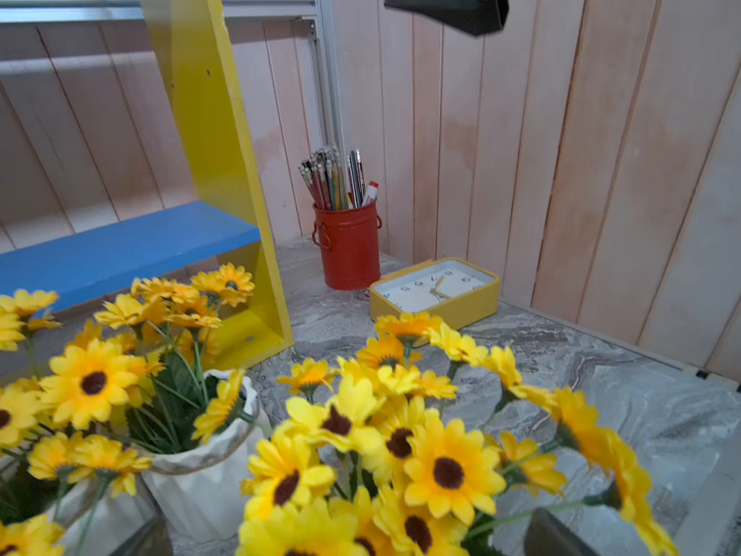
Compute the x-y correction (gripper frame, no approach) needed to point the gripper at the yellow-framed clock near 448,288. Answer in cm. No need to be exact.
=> Right 13 centimeters / down 8 centimeters.
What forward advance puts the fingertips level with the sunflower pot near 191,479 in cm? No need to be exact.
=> 10 centimeters.
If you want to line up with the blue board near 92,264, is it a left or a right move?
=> Left.
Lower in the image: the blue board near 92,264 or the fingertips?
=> The fingertips.
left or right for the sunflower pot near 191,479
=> Left.
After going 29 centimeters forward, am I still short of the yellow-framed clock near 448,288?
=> Yes.
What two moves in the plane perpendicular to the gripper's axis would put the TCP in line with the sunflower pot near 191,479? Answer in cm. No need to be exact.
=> Left 10 centimeters / down 10 centimeters.
